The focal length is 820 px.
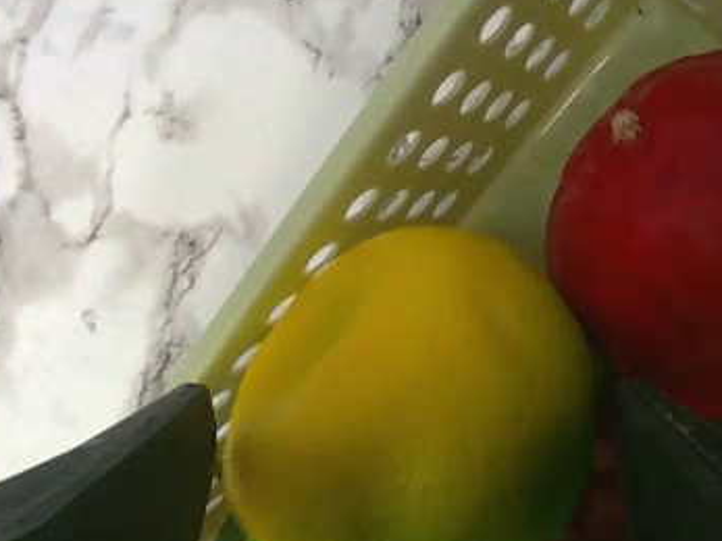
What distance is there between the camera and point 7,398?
319 millimetres

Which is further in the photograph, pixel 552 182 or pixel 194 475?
pixel 552 182

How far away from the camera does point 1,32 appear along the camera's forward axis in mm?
301

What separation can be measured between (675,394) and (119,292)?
20.1 centimetres

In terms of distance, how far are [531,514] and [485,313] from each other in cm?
3.6

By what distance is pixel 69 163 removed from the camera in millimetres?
294

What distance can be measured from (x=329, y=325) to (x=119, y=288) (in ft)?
0.54

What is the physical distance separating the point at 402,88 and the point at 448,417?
61 mm

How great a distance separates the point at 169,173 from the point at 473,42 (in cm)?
14.9

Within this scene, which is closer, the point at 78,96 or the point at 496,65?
the point at 496,65

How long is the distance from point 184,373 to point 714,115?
0.398 feet

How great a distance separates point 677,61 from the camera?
0.15 m

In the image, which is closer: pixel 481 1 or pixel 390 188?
pixel 481 1

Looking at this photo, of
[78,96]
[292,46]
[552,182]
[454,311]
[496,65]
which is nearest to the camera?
[454,311]

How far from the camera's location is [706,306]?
0.452ft

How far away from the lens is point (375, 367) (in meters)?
0.14

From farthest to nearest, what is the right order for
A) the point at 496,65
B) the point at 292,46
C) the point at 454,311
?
the point at 292,46 → the point at 496,65 → the point at 454,311

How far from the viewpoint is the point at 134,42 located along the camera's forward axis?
0.909 ft

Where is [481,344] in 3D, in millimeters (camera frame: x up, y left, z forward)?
(-12, -20, 133)

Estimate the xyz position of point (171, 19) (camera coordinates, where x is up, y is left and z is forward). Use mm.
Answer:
(80, 60, 270)

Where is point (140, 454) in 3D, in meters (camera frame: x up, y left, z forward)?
(-0.026, 0.030, 0.116)

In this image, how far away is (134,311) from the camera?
289mm

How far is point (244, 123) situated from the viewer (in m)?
0.26
